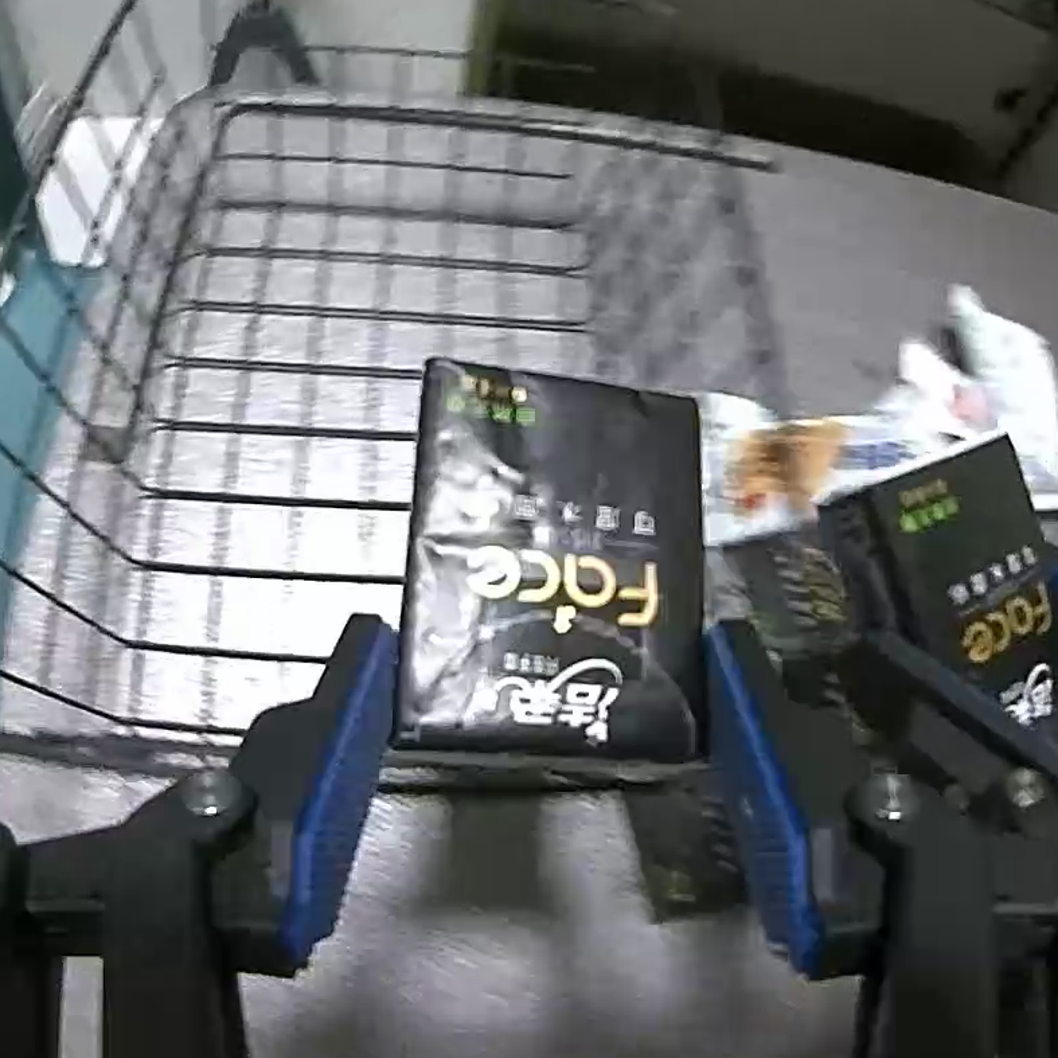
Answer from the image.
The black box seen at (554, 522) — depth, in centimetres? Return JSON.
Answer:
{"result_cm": 14}
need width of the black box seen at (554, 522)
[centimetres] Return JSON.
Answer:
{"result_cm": 5}
